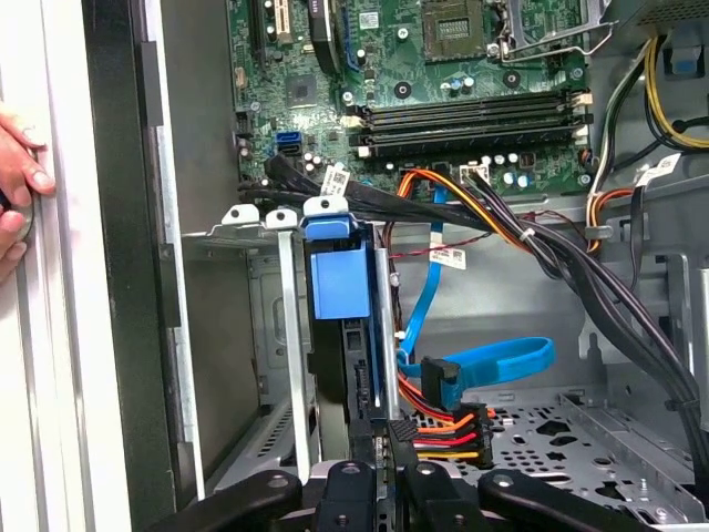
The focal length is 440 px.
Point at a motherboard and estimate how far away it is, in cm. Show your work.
Pixel: (372, 88)
Edges: (235, 98), (588, 98)
Size in pixels = 588 - 235 = 353 px
Physical size ≈ 23.9 cm
Depth = focal length × physical size / size in pixels = 440 × 23.9 / 353 = 29.8 cm
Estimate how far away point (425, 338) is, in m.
0.329
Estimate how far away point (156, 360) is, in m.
0.162
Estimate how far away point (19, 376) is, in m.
0.355
